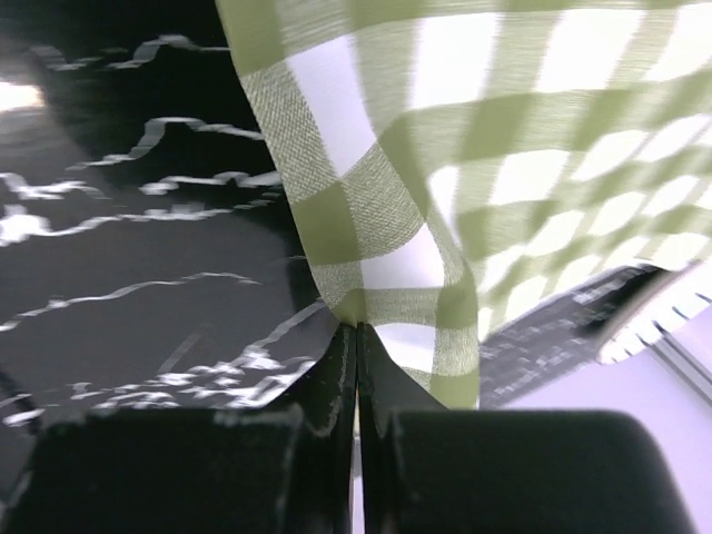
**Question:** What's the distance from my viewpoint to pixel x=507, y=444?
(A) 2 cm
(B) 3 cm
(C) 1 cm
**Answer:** B

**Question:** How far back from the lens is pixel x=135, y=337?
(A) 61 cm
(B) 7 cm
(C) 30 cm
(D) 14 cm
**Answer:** D

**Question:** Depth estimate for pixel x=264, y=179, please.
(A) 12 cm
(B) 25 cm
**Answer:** A

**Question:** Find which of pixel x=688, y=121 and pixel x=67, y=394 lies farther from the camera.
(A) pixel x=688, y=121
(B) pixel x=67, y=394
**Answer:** A

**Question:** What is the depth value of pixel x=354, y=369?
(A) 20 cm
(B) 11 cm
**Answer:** B

